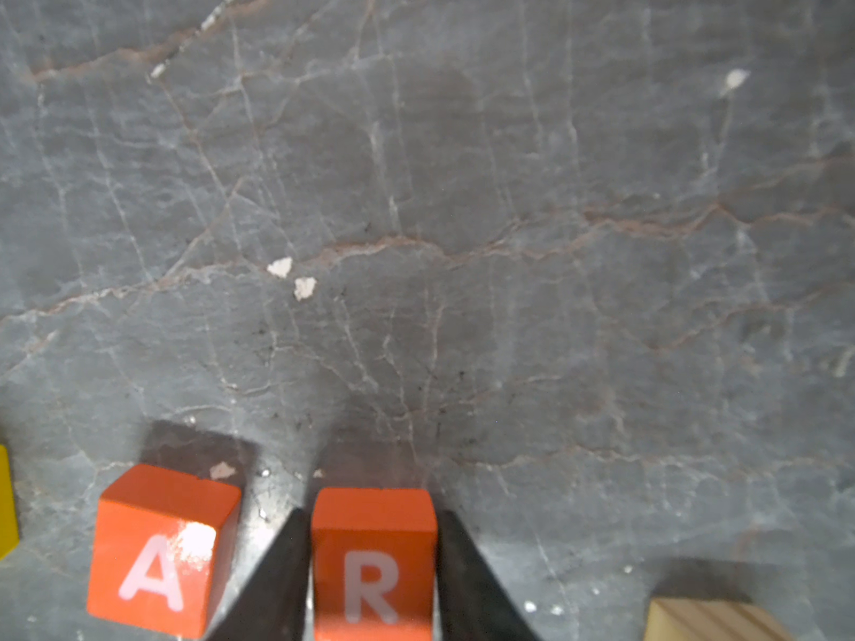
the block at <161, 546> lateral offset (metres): left: 0.051
